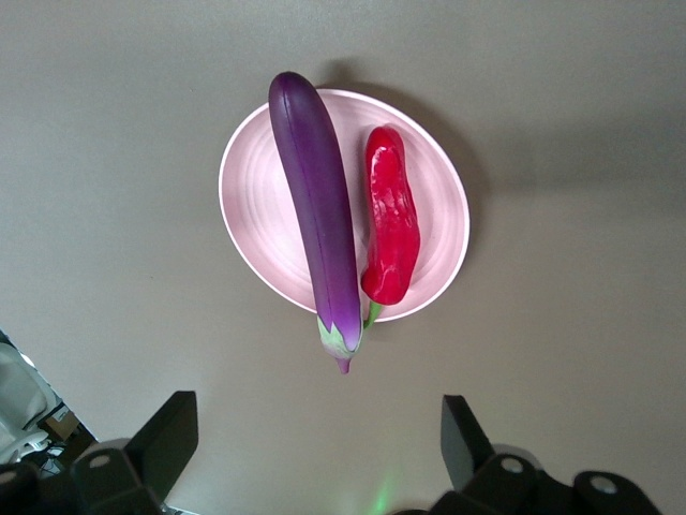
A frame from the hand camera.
Which is the closer of the two, the pale pink plate or the red chili pepper? Return JSON.
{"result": "red chili pepper"}
How wide is the red chili pepper, for grasping purposes (cm)? Return JSON.
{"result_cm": 3.3}
camera to the purple eggplant distance pls
[cm] Return JSON.
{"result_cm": 28.0}
How much length does the red chili pepper have (cm)? Return JSON.
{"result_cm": 13.0}
